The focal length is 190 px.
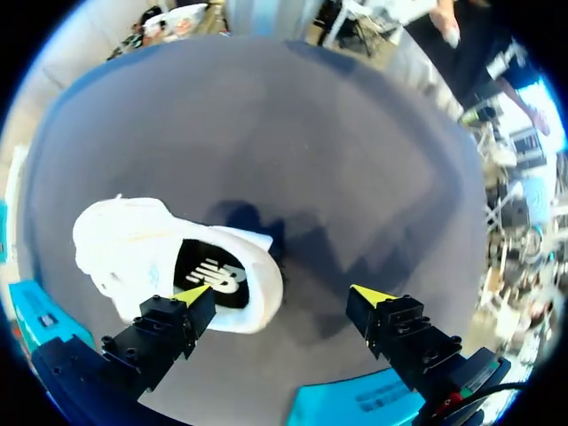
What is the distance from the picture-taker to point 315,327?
0.224 metres

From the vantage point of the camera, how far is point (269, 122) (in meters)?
0.235

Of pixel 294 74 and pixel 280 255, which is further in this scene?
pixel 294 74

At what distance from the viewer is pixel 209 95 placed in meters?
0.225

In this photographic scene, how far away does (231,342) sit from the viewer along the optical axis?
8.10 inches

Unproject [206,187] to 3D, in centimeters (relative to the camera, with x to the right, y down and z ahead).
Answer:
(-9.4, -3.7, 21.7)

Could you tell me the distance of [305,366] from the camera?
21.7 cm

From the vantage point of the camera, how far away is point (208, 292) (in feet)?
0.344

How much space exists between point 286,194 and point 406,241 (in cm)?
20.9

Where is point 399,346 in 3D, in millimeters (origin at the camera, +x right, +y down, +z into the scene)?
(43, 47, 46)

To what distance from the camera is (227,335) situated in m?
0.206

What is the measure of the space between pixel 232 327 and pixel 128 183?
0.238m

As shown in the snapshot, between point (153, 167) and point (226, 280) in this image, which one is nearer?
point (226, 280)

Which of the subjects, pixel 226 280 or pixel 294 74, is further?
pixel 294 74

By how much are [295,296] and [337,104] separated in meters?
0.295

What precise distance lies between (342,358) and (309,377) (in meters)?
0.062

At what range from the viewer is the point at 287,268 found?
22.5 centimetres

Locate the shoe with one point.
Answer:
(134, 249)
